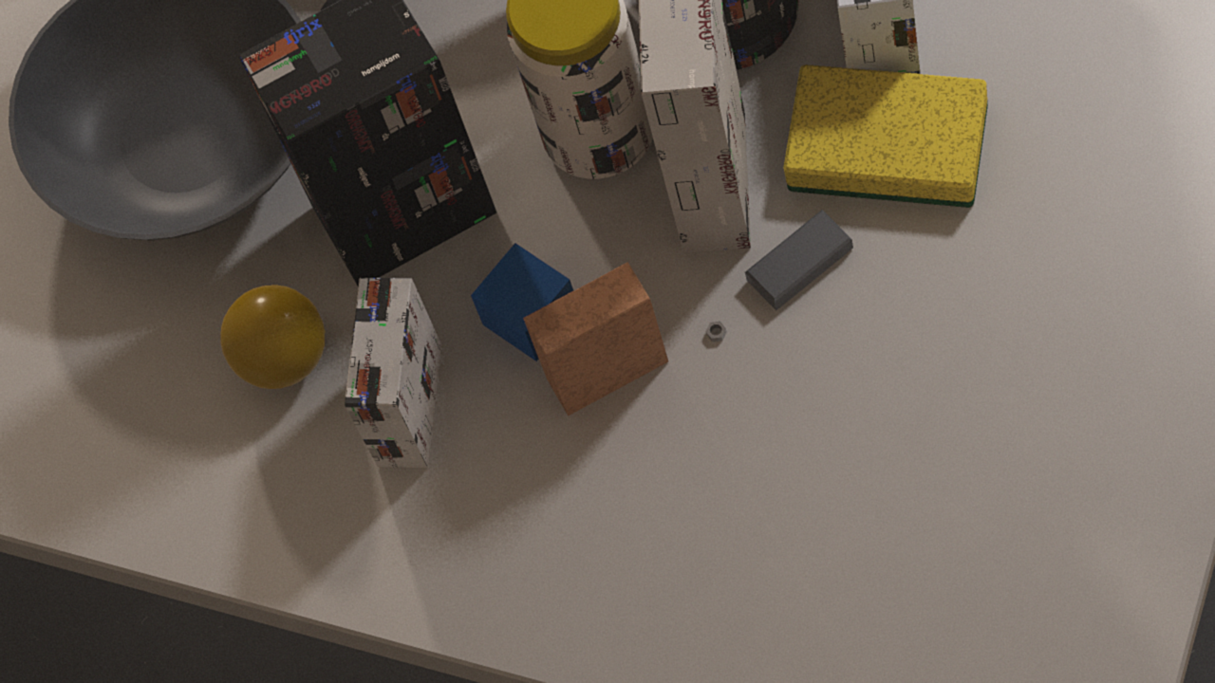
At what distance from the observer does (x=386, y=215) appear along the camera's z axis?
69.31 inches

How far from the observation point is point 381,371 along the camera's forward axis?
1691mm

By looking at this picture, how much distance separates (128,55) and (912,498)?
1.736 feet

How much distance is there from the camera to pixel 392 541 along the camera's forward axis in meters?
1.746

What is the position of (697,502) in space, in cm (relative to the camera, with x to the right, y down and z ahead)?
(4.8, 8.6, 173.1)

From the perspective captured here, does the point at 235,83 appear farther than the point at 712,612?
Yes

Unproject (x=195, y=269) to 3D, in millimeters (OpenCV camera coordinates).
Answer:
(-232, -40, 1830)

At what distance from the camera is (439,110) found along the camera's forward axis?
170.0cm

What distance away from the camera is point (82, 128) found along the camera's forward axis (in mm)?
1865

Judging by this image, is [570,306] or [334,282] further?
[334,282]

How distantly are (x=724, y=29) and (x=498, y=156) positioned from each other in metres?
0.180

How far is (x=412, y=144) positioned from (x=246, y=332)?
0.456ft

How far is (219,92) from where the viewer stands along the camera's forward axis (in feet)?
6.139

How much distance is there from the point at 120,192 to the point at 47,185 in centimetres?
4.6

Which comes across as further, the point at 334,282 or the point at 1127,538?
the point at 334,282

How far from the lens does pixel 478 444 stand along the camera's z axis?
1762 millimetres

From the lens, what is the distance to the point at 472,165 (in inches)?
69.37
